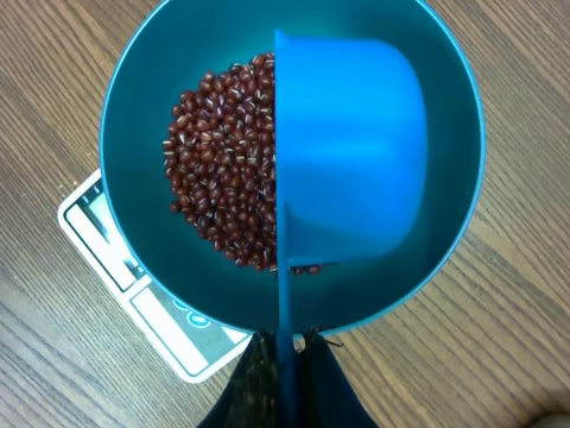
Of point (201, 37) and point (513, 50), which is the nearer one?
point (201, 37)

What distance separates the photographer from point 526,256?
26.0 cm

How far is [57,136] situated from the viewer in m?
0.280

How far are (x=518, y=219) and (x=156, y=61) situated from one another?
24.8cm

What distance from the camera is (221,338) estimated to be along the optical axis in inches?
10.02

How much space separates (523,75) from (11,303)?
398 millimetres

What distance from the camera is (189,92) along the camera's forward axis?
21.4cm

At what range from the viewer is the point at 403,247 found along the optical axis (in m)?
0.187

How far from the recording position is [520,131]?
0.259 meters

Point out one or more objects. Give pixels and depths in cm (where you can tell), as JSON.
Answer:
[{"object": "white scale", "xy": [126, 262]}, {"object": "blue bowl", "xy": [457, 178], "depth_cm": 17.1}, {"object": "small blue scoop", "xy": [350, 148]}]

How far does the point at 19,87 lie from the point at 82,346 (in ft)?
0.628

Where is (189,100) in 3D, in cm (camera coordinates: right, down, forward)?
(-5.2, -6.3, 21.4)

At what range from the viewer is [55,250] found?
0.281 m

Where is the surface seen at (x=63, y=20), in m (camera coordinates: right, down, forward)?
(-0.158, -0.138, 0.279)

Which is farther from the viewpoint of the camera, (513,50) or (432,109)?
(513,50)

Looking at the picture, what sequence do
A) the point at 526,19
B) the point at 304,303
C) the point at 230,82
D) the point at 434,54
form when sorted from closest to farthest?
the point at 434,54, the point at 304,303, the point at 230,82, the point at 526,19

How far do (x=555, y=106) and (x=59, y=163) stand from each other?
1.152ft

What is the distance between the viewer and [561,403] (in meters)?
0.259
